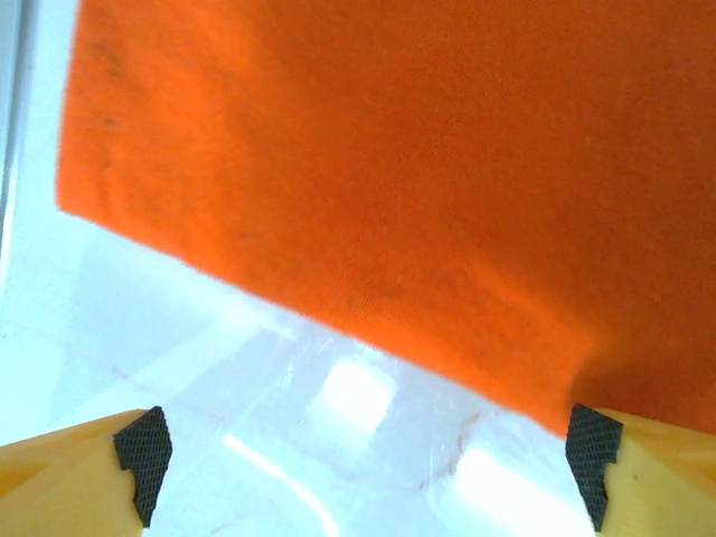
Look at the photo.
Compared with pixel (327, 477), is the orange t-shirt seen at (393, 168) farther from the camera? no
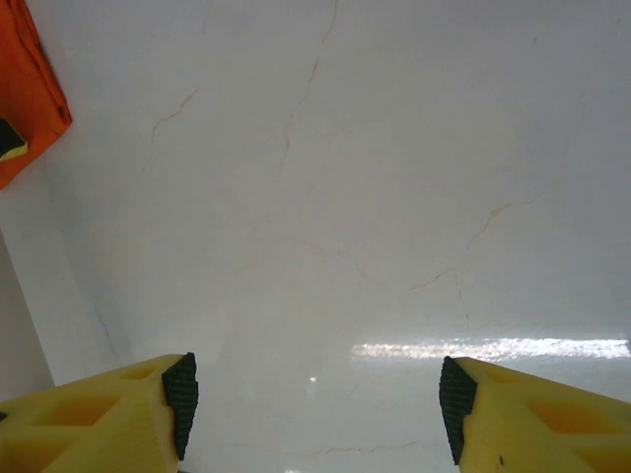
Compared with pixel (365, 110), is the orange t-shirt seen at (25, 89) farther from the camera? yes
